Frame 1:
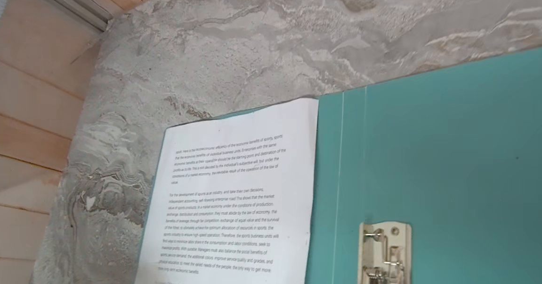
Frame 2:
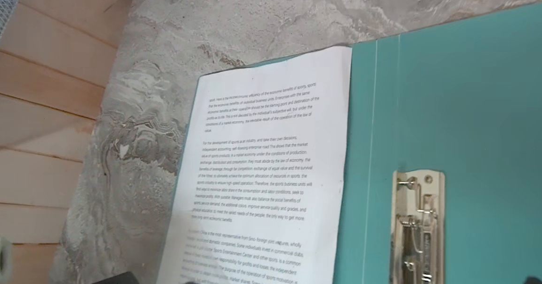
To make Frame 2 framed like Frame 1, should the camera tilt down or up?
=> up
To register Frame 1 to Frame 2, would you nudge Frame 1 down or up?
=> up
